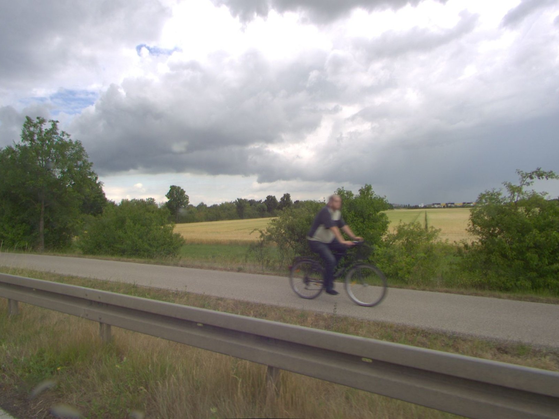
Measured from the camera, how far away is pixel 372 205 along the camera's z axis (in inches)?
369

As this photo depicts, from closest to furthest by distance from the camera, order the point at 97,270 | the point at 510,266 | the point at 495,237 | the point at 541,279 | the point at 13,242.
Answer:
the point at 541,279 → the point at 510,266 → the point at 495,237 → the point at 97,270 → the point at 13,242

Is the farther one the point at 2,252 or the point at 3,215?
the point at 3,215

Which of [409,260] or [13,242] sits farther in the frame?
[13,242]

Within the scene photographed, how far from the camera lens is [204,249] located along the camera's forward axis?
81.6 ft

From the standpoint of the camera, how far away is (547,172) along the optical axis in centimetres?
703

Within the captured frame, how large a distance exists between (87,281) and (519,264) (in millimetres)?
9245

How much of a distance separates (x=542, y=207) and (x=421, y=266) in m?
2.88

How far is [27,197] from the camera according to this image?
1540 centimetres

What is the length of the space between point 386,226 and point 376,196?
2.73ft

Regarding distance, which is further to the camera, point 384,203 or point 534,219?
point 384,203

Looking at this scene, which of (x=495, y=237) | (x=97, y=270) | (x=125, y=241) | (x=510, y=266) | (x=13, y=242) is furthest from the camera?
(x=13, y=242)

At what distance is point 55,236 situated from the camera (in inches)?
662

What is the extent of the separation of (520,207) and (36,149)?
58.9 feet

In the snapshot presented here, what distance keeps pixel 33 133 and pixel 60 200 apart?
185 inches

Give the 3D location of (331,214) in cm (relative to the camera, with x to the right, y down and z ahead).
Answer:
(93, 9, 626)

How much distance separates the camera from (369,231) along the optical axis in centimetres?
912

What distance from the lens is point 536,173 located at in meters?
7.28

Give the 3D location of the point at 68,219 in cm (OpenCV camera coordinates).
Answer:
(-1013, 47, 1595)

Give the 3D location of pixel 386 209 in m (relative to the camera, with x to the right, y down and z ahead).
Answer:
(2.98, 0.00, 9.74)

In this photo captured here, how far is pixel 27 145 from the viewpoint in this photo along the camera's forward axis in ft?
45.2

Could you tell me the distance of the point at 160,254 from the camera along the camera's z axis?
12826 millimetres

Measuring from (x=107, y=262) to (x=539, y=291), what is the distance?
38.3 feet
